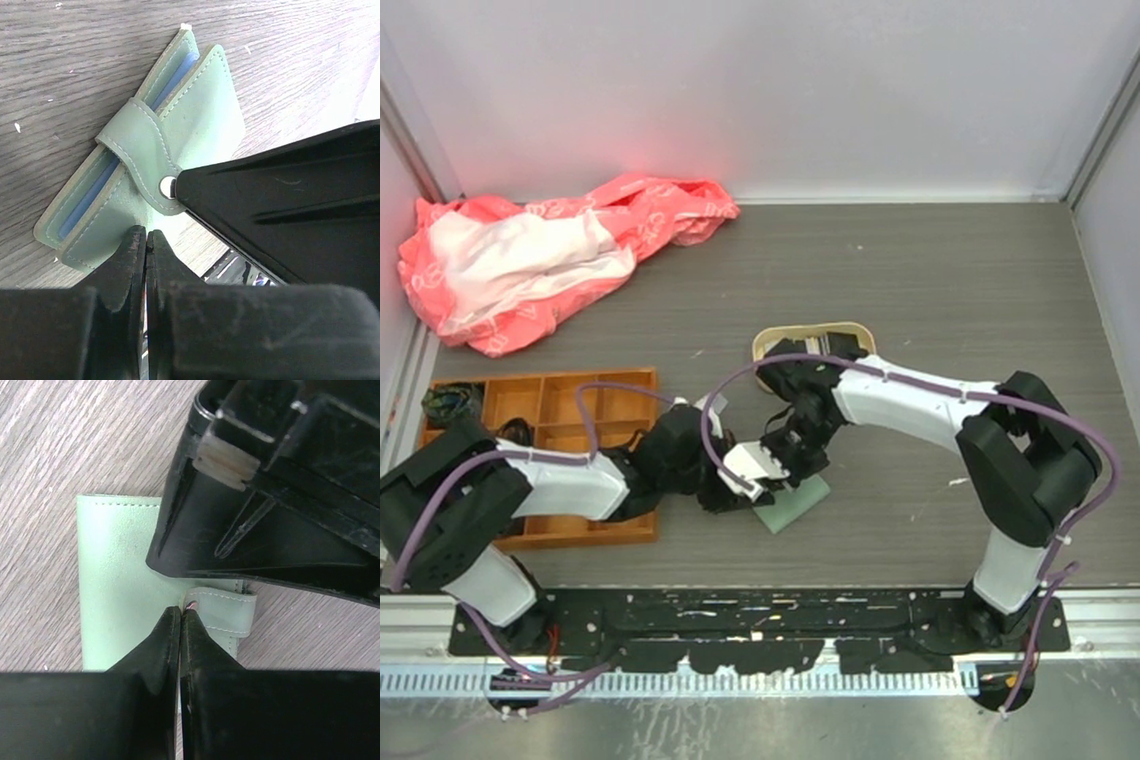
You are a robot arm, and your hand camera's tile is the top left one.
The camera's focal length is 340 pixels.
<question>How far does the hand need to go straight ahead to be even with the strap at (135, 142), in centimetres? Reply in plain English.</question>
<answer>The axial distance from the jaws to the strap at (135, 142) is 1.2 cm.</answer>
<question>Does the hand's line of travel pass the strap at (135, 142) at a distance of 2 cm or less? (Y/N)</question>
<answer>N</answer>
